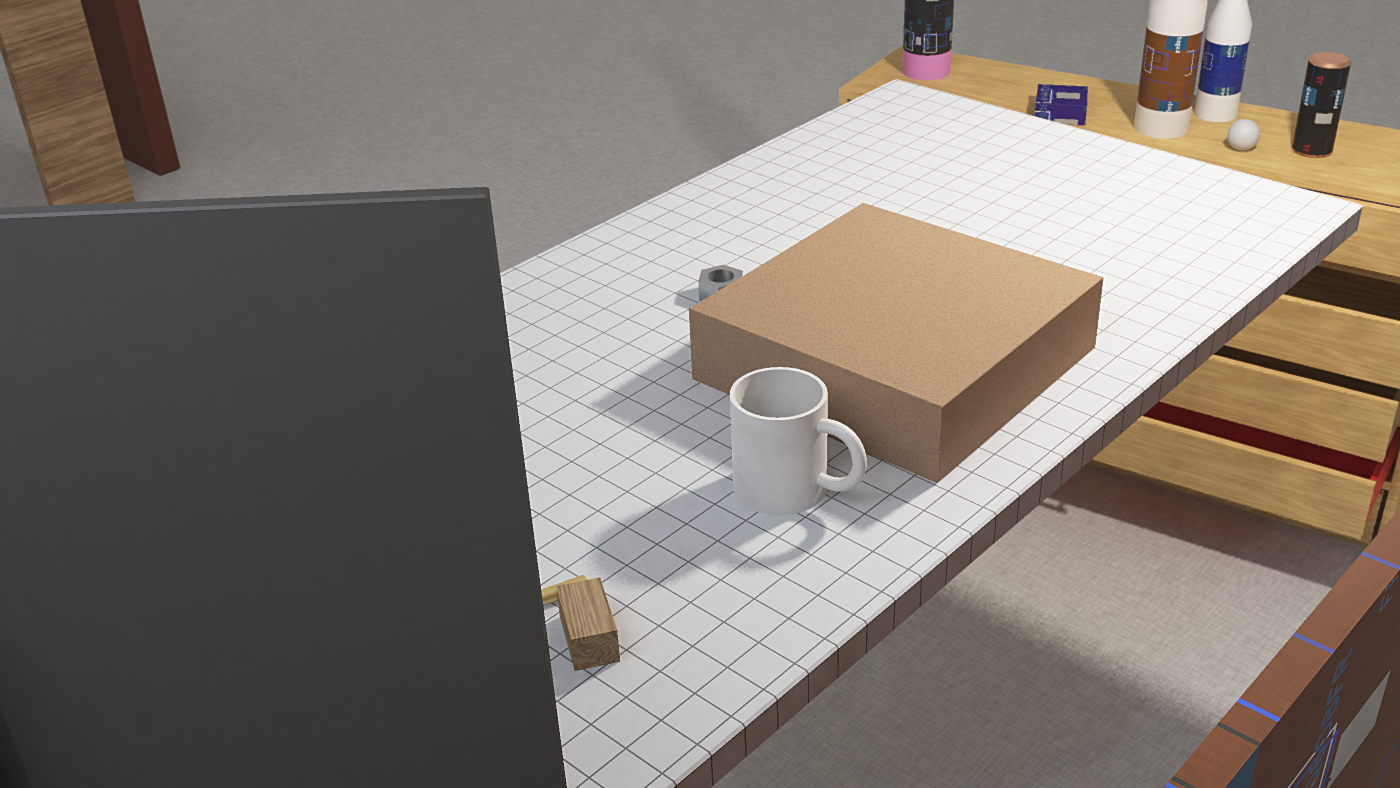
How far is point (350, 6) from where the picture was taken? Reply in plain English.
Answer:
The picture puts point (350, 6) at a depth of 4.524 m.
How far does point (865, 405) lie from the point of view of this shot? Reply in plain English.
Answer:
The range from the camera to point (865, 405) is 1.114 m.
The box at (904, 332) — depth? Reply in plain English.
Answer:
The camera is separated from the box at (904, 332) by 1.153 m.
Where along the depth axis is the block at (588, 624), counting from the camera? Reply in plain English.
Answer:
The range from the camera to the block at (588, 624) is 0.946 m.
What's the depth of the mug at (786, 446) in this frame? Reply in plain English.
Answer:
The estimated depth of the mug at (786, 446) from the camera is 1.043 m.
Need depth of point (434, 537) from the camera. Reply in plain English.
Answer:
The distance from the camera to point (434, 537) is 0.601 m.
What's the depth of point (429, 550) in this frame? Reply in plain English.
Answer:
The distance from the camera to point (429, 550) is 0.604 m.
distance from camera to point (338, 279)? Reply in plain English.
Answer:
The distance between the lens and point (338, 279) is 0.536 m.
